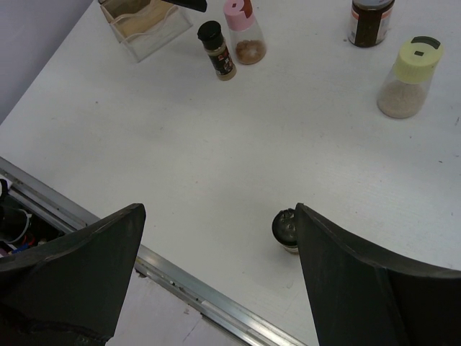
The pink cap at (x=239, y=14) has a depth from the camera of 17.9in.
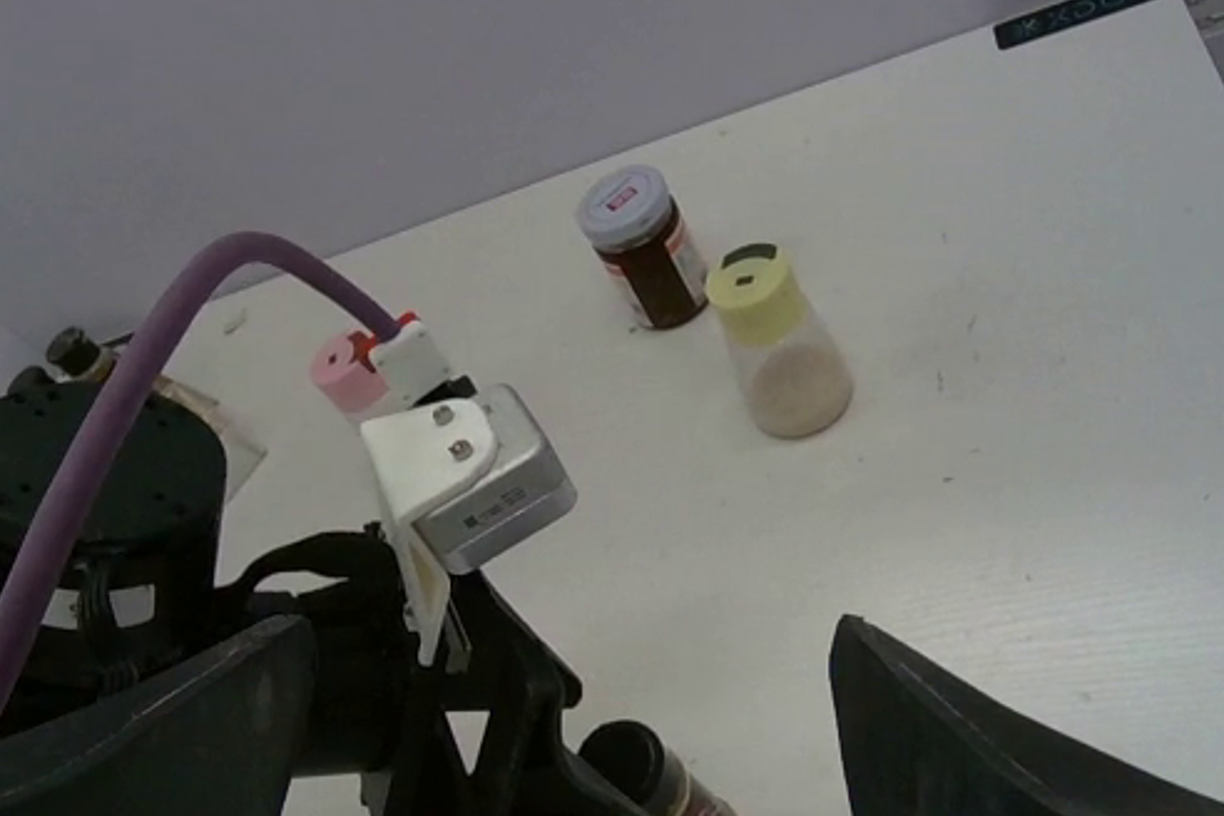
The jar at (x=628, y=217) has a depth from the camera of 24.0in.
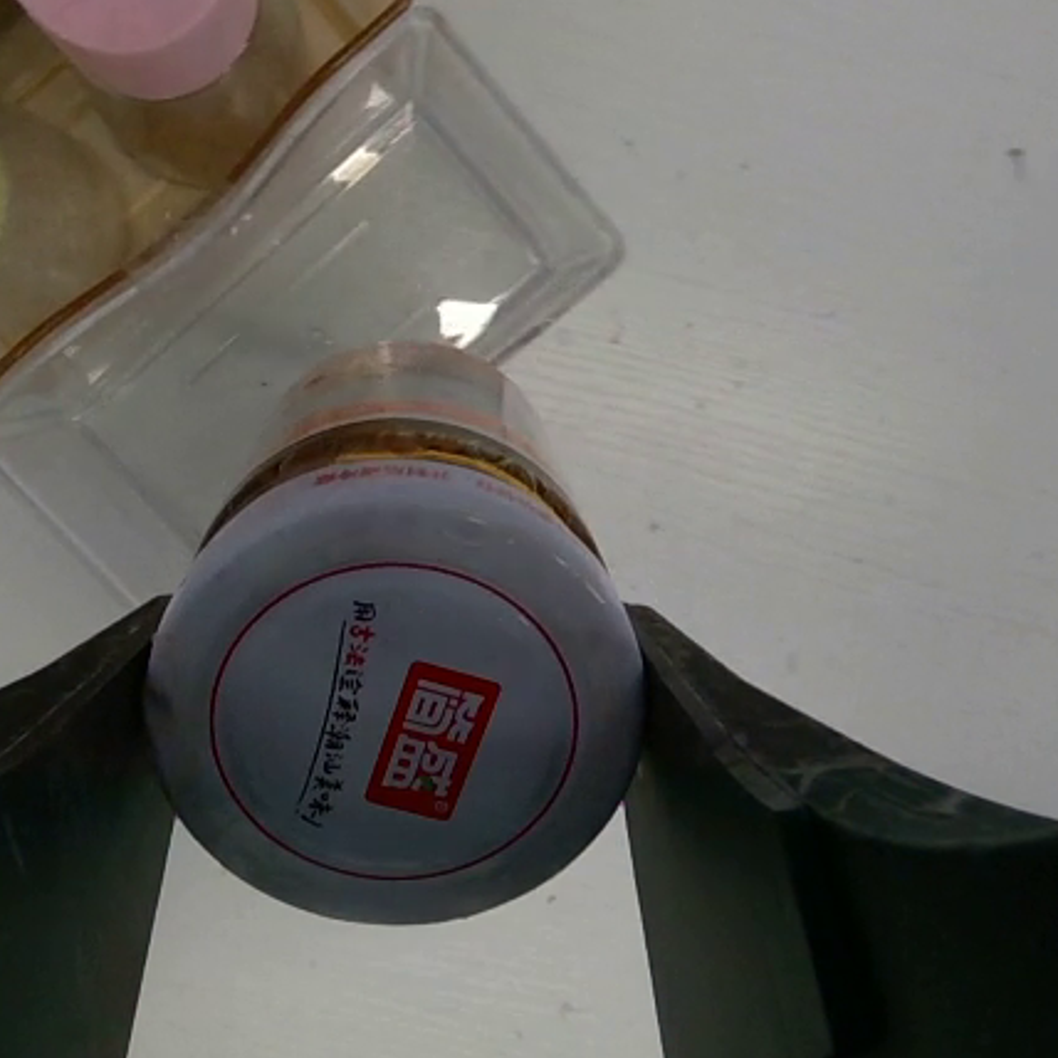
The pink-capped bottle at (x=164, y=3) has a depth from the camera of 7.4in.
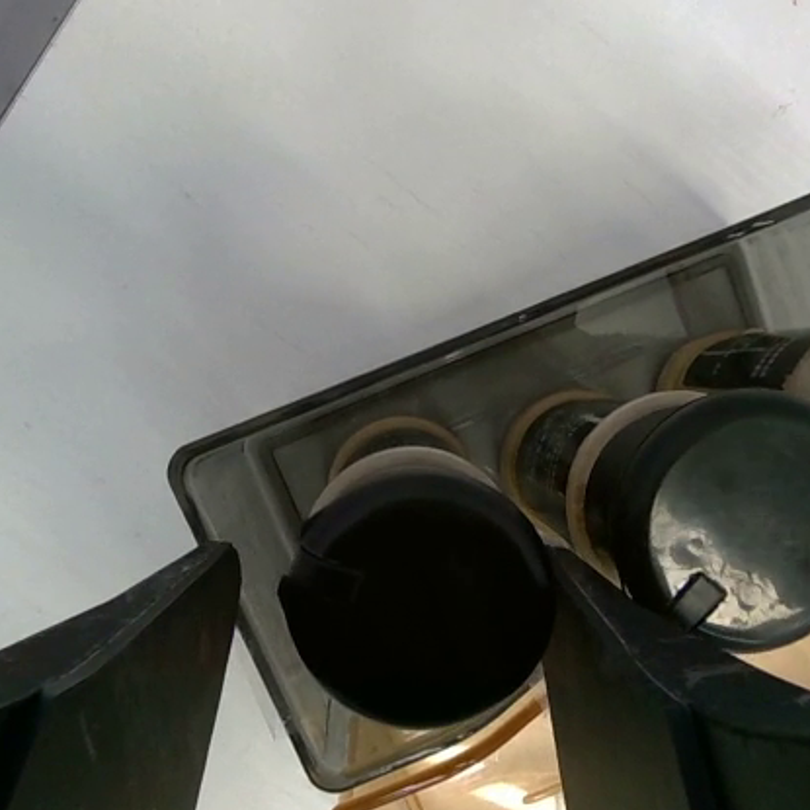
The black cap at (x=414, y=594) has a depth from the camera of 4.5in.
